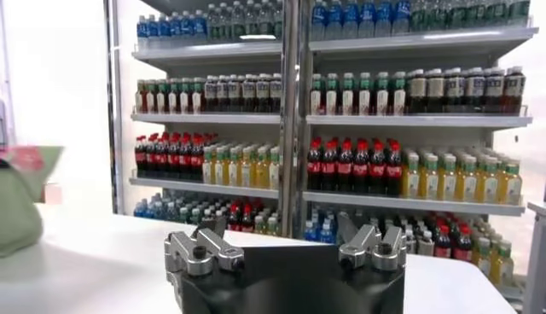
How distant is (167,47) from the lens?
153.1 centimetres

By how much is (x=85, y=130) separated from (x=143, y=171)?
1270 mm

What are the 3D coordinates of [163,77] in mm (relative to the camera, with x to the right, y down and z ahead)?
(-800, -590, 2001)

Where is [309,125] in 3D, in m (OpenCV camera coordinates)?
(0.163, -0.174, 1.397)

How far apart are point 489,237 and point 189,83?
156.2 cm

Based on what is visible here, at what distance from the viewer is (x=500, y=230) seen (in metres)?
1.459

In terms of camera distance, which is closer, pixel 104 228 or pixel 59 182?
pixel 104 228

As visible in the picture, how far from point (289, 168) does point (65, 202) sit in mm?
2461

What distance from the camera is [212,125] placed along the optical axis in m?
1.728

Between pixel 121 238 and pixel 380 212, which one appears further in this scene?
pixel 380 212

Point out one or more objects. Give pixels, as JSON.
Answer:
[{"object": "shirt", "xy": [21, 205]}]

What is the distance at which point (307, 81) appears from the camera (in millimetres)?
1310

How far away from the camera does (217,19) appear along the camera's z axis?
1.422 metres

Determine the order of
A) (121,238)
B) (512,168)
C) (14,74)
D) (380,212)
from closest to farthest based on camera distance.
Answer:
(121,238) < (512,168) < (380,212) < (14,74)

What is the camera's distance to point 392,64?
144.6 centimetres

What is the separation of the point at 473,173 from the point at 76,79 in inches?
112.80

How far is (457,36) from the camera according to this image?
44.61 inches

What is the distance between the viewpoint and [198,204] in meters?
1.638
